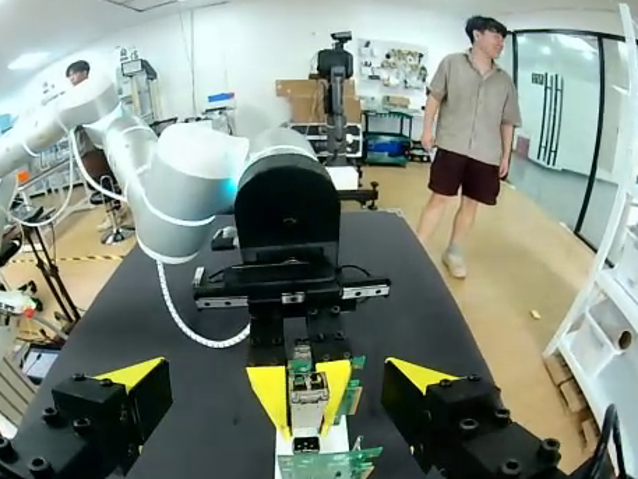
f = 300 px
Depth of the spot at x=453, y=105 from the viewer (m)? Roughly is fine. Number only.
1.32

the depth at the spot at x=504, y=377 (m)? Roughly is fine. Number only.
1.08

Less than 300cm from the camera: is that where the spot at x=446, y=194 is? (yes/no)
yes

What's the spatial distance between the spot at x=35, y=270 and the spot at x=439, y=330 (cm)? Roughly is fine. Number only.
305

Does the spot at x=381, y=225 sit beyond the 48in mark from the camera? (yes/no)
no

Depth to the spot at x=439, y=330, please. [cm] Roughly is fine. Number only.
42

